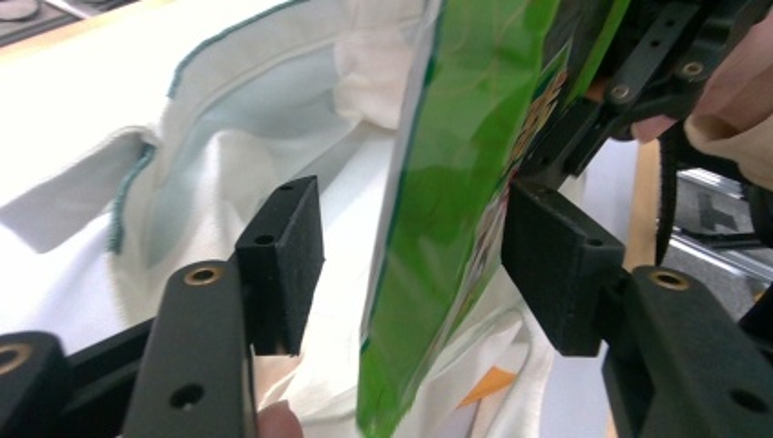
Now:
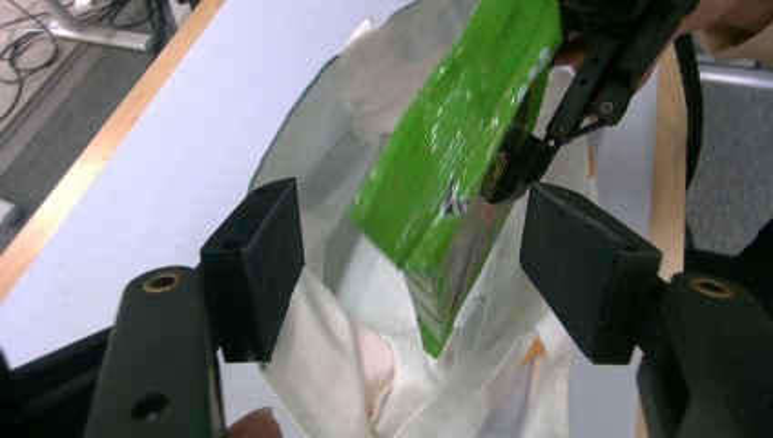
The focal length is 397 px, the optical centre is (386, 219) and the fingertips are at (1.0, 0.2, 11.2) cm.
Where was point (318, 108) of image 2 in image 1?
[307, 33]
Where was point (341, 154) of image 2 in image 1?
[312, 113]
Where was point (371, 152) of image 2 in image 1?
[344, 130]
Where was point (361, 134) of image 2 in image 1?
[341, 106]
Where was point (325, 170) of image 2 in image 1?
[289, 117]
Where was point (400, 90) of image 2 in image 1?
[395, 76]
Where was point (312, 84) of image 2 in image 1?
out of view
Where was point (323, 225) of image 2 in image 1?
[269, 164]
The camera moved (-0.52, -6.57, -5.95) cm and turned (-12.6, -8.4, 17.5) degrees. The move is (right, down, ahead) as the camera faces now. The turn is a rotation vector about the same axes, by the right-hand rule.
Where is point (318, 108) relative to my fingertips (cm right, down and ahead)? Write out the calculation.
Same point in image 1: (307, 33)
Lens distortion: small
Without the rotation = (307, 33) rotated by (12.6, 8.4, -17.5) degrees = (288, -49)
Shift in y = -49 - 108 = -157 px
Pixels from centre = -49 - 219 = -268 px
Depth = (focal length × move down - pixels from centre × move ahead) / shift = (397 × (-6.57) - (-268) × (-5.95)) / (-157) = (-2608.29 - 1594.6) / (-157) = -4202.89 / (-157) = 26.8 cm
Right of the camera = (x - centre x) × depth / focal length = (318 - 386) × 26.8 / 397 = -4.6 cm
Down from the camera = (y - centre y) × depth / focal length = (108 - 219) × 26.8 / 397 = -7.5 cm
From the fingertips = (right, down, depth) - fingertips = (-4.6, -7.5, 26.8) - (1.0, 0.2, 11.2) = (-5.6, -7.7, 15.6) cm
Between the fingers? no
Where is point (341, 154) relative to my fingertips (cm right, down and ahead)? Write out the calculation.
Same point in image 1: (312, 113)
Lens distortion: small
Without the rotation = (312, 113) rotated by (12.6, 8.4, -17.5) degrees = (323, 38)
Shift in y = 38 - 154 = -116 px
Pixels from centre = 38 - 219 = -181 px
Depth = (focal length × move down - pixels from centre × move ahead) / shift = (397 × (-6.57) - (-181) × (-5.95)) / (-116) = (-2608.29 - 1076.95) / (-116) = -3685.24 / (-116) = 31.8 cm
Right of the camera = (x - centre x) × depth / focal length = (341 - 386) × 31.8 / 397 = -3.6 cm
Down from the camera = (y - centre y) × depth / focal length = (154 - 219) × 31.8 / 397 = -5.2 cm
From the fingertips = (right, down, depth) - fingertips = (-3.6, -5.2, 31.8) - (1.0, 0.2, 11.2) = (-4.6, -5.4, 20.6) cm
Between the fingers? no
